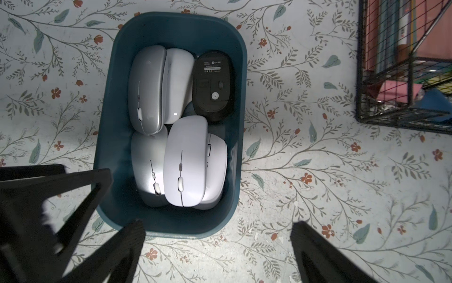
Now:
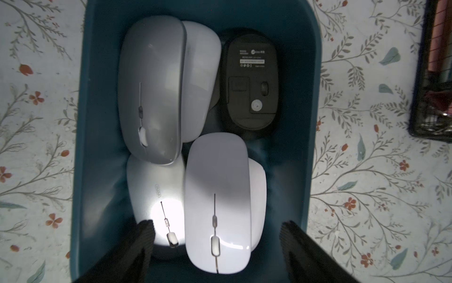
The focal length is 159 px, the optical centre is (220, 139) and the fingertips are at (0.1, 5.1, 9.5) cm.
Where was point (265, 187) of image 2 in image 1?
[226, 155]
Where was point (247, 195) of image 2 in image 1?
[203, 152]
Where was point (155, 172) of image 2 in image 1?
[149, 143]
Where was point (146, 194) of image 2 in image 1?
[142, 157]
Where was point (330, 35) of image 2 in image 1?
[279, 50]
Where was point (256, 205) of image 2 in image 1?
[215, 165]
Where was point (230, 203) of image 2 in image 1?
[191, 156]
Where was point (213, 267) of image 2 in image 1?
[179, 200]
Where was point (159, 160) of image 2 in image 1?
[149, 130]
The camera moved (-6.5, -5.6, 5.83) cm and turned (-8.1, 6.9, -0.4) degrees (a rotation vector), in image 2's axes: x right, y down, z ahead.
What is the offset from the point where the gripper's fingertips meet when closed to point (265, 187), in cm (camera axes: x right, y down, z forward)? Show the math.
Same point in image 1: (226, 155)
Lens distortion: small
Without the rotation = (226, 155) rotated by (8.1, -6.9, 0.4) degrees = (207, 132)
Disparity in x = 207 - 265 = -58 px
Pixels from centre = 207 - 220 = -13 px
Depth = (focal length * move right - pixels from centre * move ahead) / disparity = (159 * (-6.5) - (-13) * 5.83) / (-58) = (-1033.5 - (-75.79)) / (-58) = -957.71 / (-58) = 16.5 cm
Right of the camera ~ 4.7 cm
Down from the camera ~ 4.6 cm
Offset = (right, down, depth) - fingertips = (4.7, 4.6, 16.5) - (0.1, 5.1, 9.5) = (4.6, -0.5, 7.0) cm
Between the fingers? no
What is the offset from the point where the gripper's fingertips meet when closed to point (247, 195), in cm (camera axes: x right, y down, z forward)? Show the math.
Same point in image 1: (203, 152)
Lens distortion: small
Without the rotation = (203, 152) rotated by (8.1, -6.9, 0.4) degrees = (183, 129)
Disparity in y = 129 - 195 = -66 px
Pixels from centre = 129 - 139 = -10 px
Depth = (focal length * move down - pixels from centre * move ahead) / disparity = (159 * (-5.6) - (-10) * 5.83) / (-66) = (-890.4 - (-58.3)) / (-66) = -832.1 / (-66) = 12.6 cm
Right of the camera ~ 2.2 cm
Down from the camera ~ 4.1 cm
Offset = (right, down, depth) - fingertips = (2.2, 4.1, 12.6) - (0.1, 5.1, 9.5) = (2.1, -1.0, 3.1) cm
Between the fingers? no
